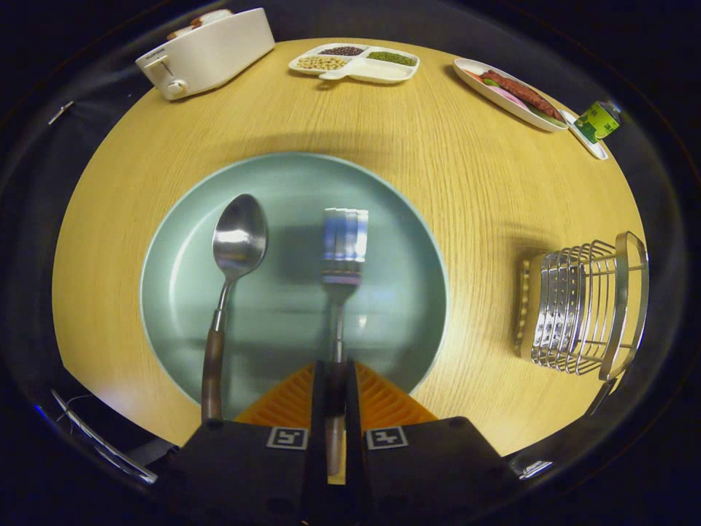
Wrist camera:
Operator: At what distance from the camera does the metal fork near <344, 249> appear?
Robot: ~15.0 cm
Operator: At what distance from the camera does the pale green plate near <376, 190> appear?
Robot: ~15.1 cm
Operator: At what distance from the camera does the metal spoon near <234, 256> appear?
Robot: ~15.1 cm
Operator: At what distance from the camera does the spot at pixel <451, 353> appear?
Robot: ~15.3 cm
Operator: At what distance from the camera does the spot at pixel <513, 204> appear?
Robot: ~17.4 cm
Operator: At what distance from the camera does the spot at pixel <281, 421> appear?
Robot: ~7.2 cm
